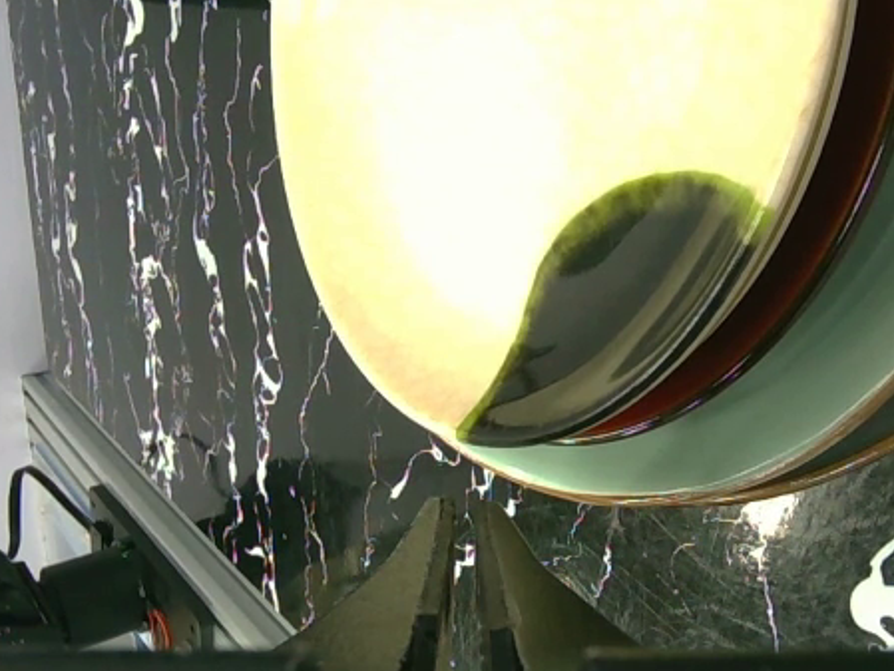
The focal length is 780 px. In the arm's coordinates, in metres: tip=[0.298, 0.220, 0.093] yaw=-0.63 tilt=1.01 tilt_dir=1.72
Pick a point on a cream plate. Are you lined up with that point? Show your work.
Cream plate: pixel (524, 126)
Where the gripper would land, going straight down: (583, 477)
Gap right in the image ≈ -0.007 m
Gap up in the image ≈ 0.073 m
Image right, in the arm's axes = (cos(yaw), sin(yaw)) = (cos(-0.63), sin(-0.63)) = (0.808, -0.589)
Image up, in the arm's axes = (-sin(yaw), cos(yaw)) = (0.589, 0.808)
Move = gap right × image right + gap up × image up = -0.007 × (0.808, -0.589) + 0.073 × (0.589, 0.808) = (0.037, 0.063) m
New position = tip + move = (0.298, 0.220) + (0.037, 0.063) = (0.335, 0.283) m
Distance to move = √(0.037² + 0.063²) = 0.073 m
Lined up (within 0.02 m)? 0.073 ≥ 0.02, so no
